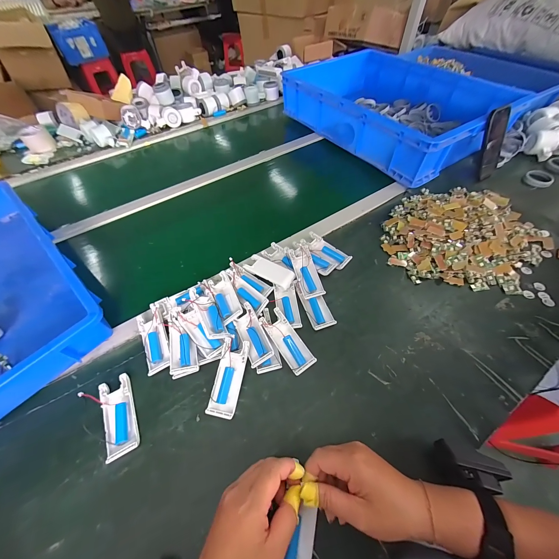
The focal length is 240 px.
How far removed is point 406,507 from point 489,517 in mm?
80

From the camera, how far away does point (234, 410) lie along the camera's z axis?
0.339 metres

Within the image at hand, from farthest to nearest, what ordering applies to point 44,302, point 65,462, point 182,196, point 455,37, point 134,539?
point 455,37 → point 182,196 → point 44,302 → point 65,462 → point 134,539

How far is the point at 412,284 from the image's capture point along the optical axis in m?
0.450

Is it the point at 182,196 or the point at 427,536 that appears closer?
the point at 427,536

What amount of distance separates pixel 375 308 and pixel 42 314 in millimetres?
591

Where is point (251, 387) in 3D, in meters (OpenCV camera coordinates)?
(-0.041, 0.161, 0.359)

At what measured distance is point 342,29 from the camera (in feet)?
3.610

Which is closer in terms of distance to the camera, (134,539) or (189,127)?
(134,539)

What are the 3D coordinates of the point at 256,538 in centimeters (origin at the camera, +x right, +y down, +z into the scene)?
(-2.1, 23.8, 22.0)

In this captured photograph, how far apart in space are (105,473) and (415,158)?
2.562 feet

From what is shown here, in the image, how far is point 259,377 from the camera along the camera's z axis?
1.201 feet

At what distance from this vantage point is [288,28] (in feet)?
4.364

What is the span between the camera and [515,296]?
42.0 centimetres

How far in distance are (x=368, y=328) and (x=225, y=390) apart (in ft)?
0.807

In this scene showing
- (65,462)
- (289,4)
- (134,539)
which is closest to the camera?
(134,539)

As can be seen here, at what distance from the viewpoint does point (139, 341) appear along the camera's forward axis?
1.312 ft

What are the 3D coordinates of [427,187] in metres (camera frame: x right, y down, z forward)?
(0.367, -0.229, 0.596)

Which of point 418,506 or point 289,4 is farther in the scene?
point 289,4

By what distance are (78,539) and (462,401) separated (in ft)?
1.656

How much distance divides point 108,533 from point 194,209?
56.9 cm

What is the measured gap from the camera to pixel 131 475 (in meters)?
0.304

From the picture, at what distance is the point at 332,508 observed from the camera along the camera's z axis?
0.242m
